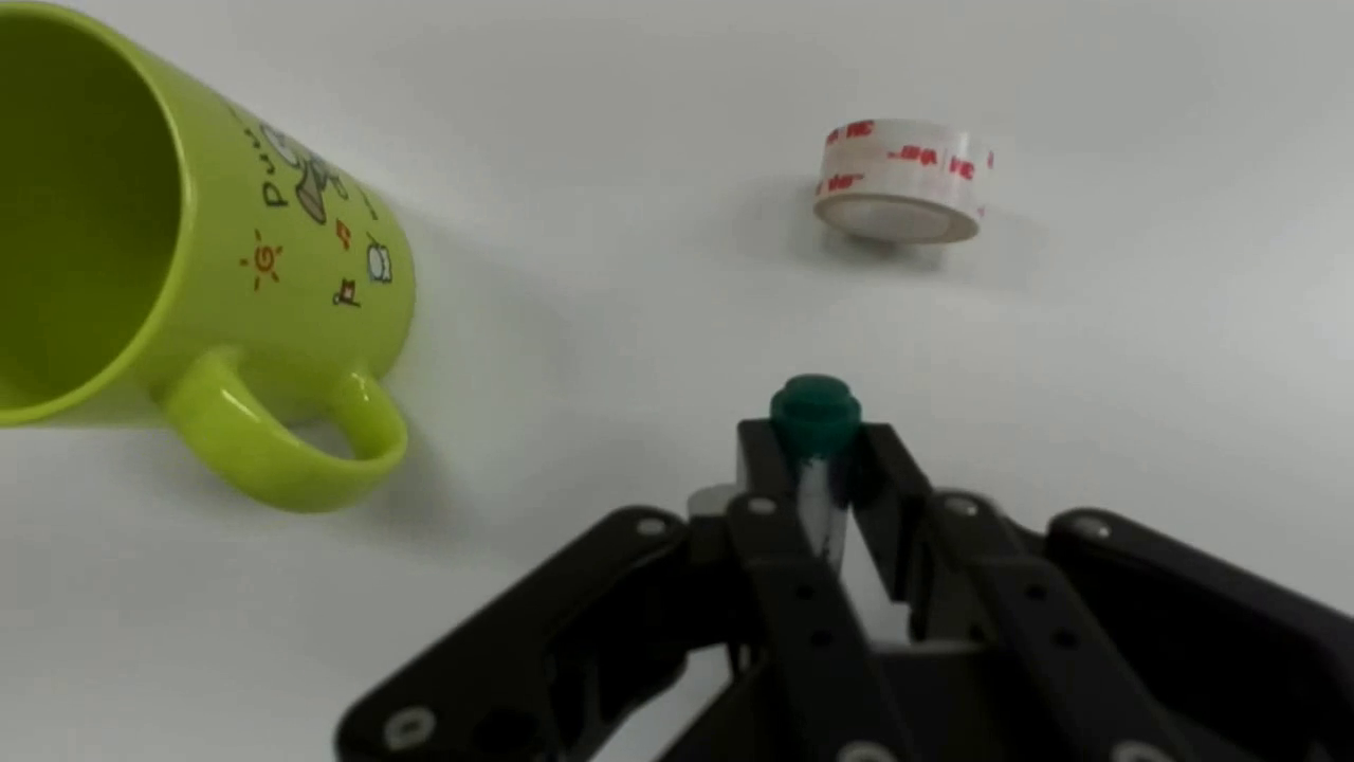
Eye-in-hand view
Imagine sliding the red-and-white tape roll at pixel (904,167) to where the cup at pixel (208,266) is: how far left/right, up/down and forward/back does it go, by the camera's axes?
Left by 14.6 cm / down by 2.8 cm / back by 3.2 cm.
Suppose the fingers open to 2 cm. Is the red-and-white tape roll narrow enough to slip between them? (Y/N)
N.
